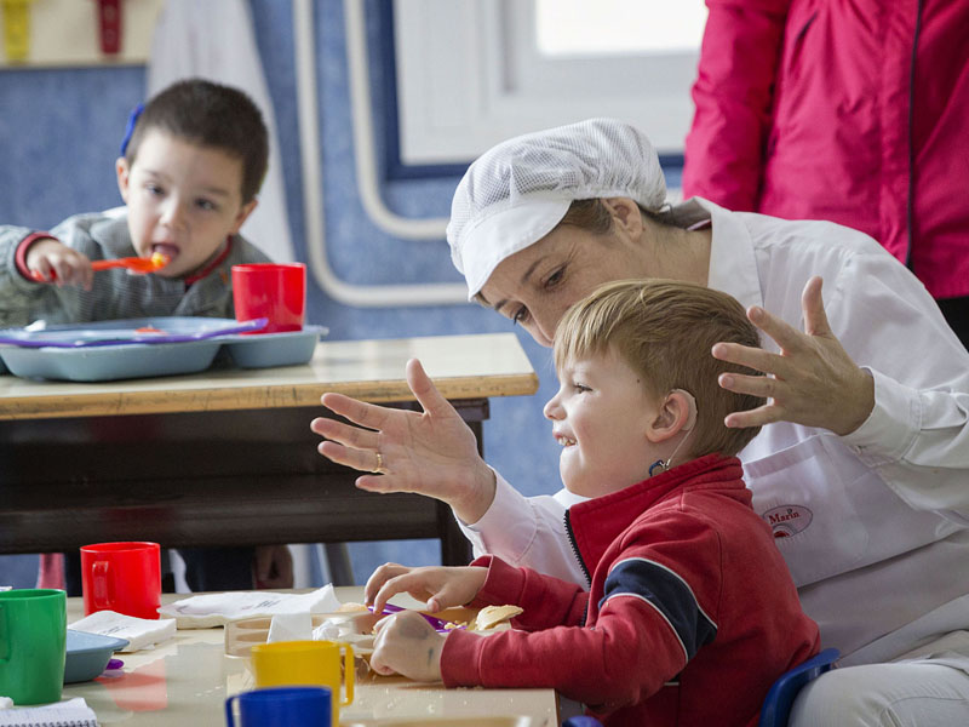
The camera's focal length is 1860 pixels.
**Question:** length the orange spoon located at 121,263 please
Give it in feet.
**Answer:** 0.6 feet.

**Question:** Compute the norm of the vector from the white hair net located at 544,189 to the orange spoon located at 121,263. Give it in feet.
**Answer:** 2.6 feet.

